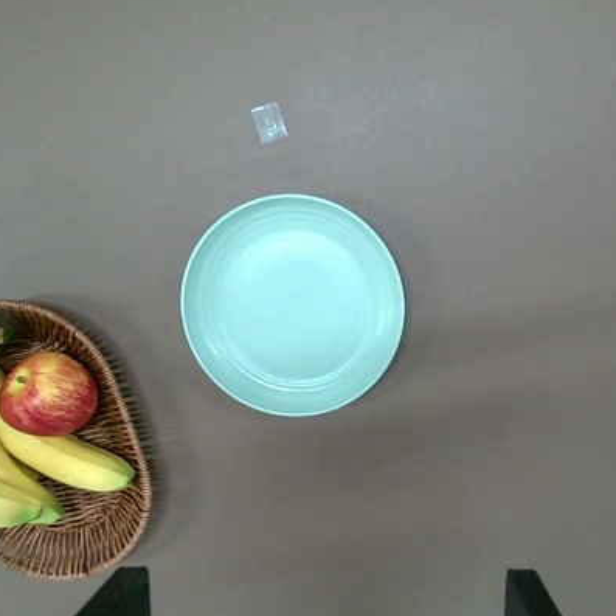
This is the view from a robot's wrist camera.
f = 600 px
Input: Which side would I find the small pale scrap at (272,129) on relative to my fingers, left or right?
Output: left
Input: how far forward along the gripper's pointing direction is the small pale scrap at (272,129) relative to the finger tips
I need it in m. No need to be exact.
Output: 0.38 meters
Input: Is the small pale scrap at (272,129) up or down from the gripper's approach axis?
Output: up
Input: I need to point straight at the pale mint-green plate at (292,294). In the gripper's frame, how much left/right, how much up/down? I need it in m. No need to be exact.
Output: left 0.06 meters / up 0.08 meters
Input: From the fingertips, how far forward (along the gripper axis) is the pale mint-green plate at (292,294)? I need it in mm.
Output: 392 millimeters
